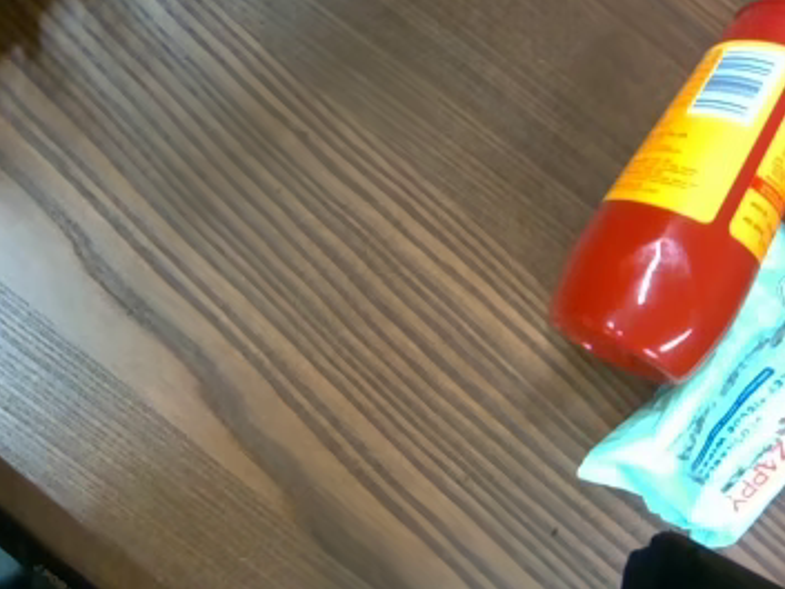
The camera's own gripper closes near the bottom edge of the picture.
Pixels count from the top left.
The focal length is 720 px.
How far forward until the jaws are level with the red sauce bottle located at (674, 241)?
[A] 16.3 cm [B] 7.7 cm
[A] 16.3 cm
Suppose you drive the end effector forward by 30 cm. Would you still come up short of the packet located at (712, 447)?
[A] No [B] Yes
[A] No
Measure the sideways offset of the red sauce bottle from the jaws.
[A] left 13.1 cm [B] right 13.1 cm
[B] right 13.1 cm
Would you say the packet located at (712, 447) is left or right of the gripper?
[A] right [B] left
[A] right
